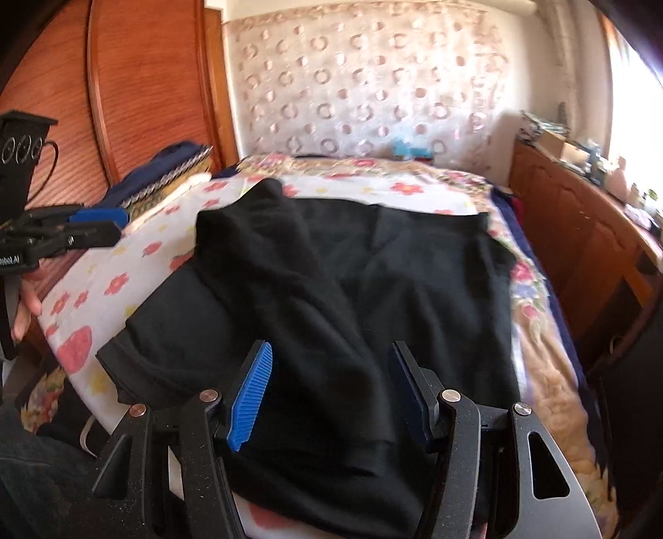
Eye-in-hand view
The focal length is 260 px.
<question>Tell me the distance from the viewpoint to the black garment at (373, 290).</question>
<answer>20.5 centimetres</answer>
<question>Tell me the distance from the viewpoint to the spot at (249, 375).</question>
<answer>8.5 centimetres</answer>
<question>Tell me the distance from the viewpoint to the spot at (507, 136).</question>
<answer>149.4 centimetres</answer>
<question>Tell me the distance from the viewpoint to the spot at (441, 158).</question>
<answer>180.1 centimetres</answer>
<question>Tell me the distance from the viewpoint to the spot at (164, 159).</question>
<answer>41.6 centimetres</answer>
<question>Tell me the distance from the viewpoint to the spot at (483, 162).</question>
<answer>170.4 centimetres</answer>
<question>Is the spot at (535, 173) more distant from the camera than 60 centimetres?</question>
<answer>yep</answer>
<question>depth of the spot at (226, 429)</question>
<answer>6.1 centimetres</answer>
